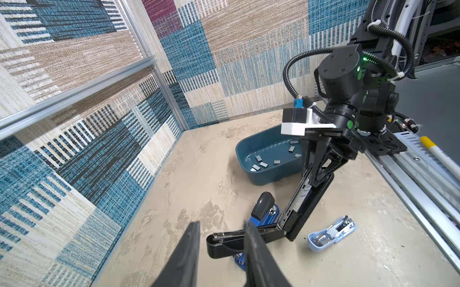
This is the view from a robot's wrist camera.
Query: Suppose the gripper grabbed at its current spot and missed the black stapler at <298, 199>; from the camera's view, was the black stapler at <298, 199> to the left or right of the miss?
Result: Right
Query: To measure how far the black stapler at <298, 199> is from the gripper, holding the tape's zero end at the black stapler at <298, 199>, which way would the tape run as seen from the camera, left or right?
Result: Left
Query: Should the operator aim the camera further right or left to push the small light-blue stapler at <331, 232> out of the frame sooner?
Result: Left
